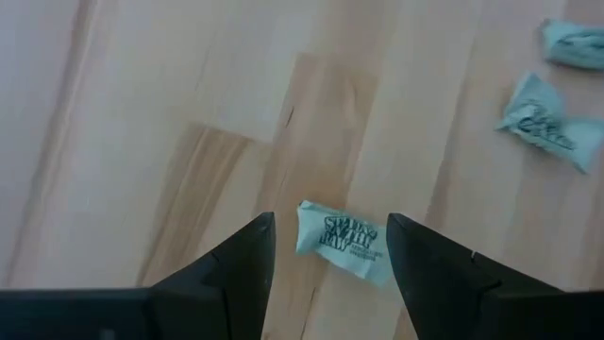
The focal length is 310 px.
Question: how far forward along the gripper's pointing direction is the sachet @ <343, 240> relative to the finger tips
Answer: 3.3 cm

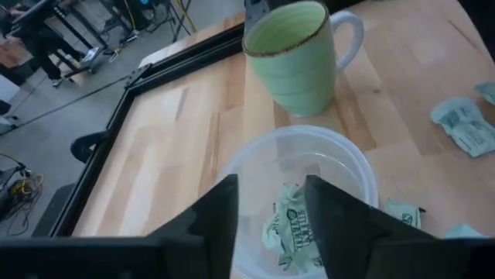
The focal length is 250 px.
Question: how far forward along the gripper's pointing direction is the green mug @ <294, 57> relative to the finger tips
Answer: 14.0 cm

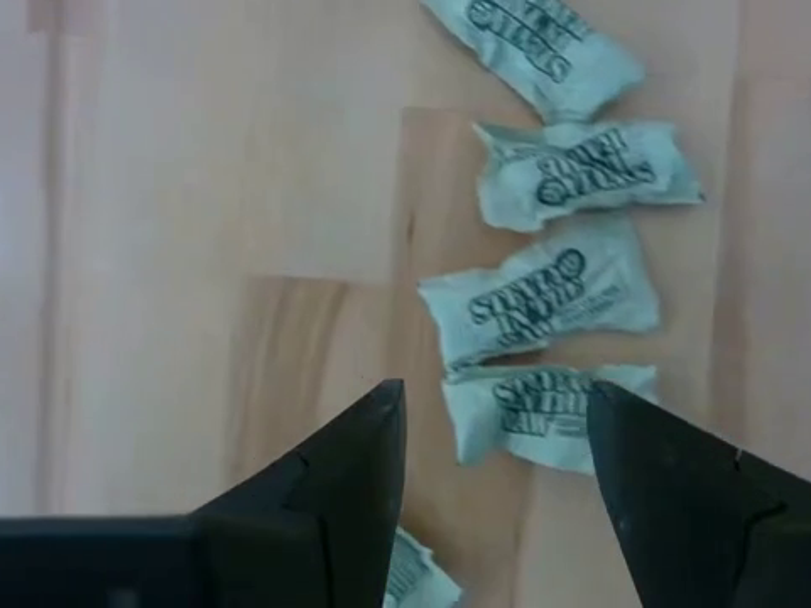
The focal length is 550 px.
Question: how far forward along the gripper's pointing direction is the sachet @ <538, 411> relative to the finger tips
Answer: 2.8 cm

